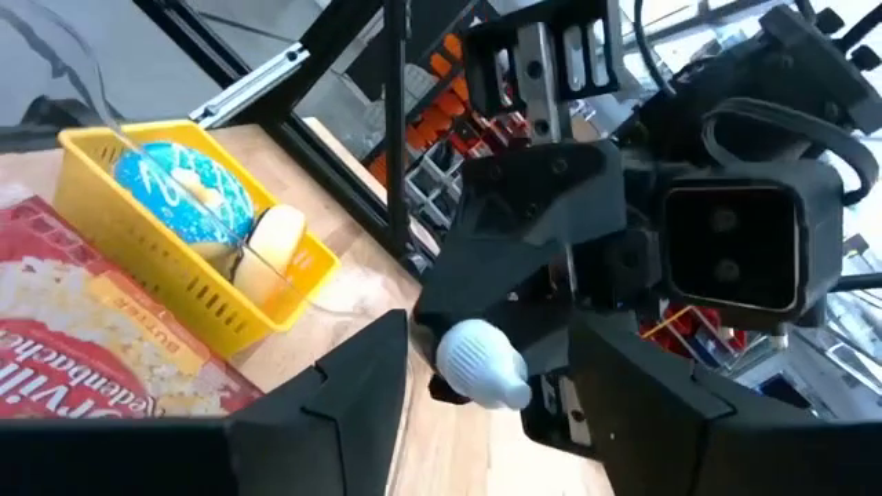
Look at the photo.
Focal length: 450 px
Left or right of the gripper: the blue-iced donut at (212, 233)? Left, I think.
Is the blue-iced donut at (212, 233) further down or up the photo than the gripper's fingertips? The blue-iced donut at (212, 233) is further up in the photo.
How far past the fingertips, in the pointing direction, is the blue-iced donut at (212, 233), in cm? Looks like 14.4 cm.
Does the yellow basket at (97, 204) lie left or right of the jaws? Going by the photo, left.
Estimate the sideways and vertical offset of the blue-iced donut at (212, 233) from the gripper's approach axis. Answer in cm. Move the gripper 14.2 cm to the left and 2.5 cm down.
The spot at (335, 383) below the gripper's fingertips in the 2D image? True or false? True.
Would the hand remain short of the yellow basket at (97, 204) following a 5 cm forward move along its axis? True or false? true
